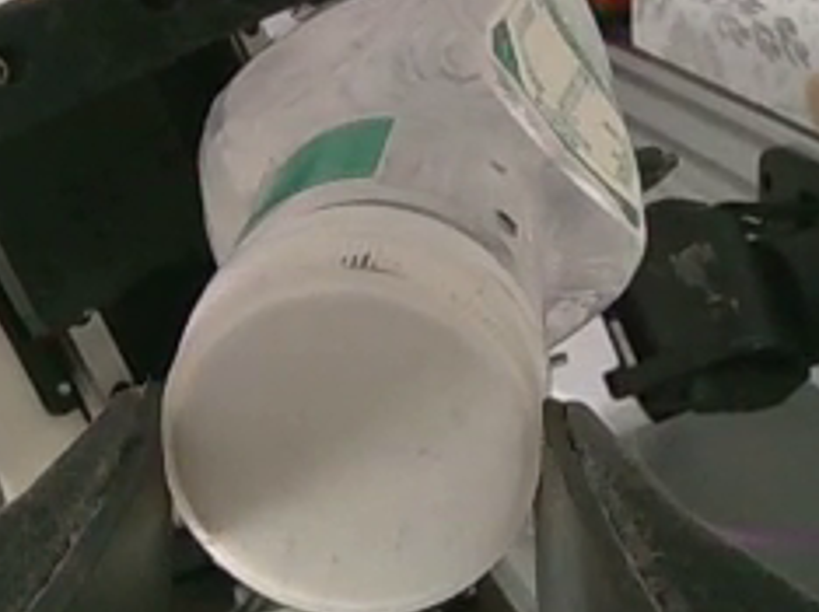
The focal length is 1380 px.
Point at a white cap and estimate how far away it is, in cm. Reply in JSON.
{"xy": [351, 414], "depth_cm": 13.5}
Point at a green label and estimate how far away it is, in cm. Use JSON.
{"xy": [351, 152], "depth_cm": 18.2}
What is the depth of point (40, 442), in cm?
26.9
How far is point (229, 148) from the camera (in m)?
0.22
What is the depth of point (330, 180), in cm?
16.8
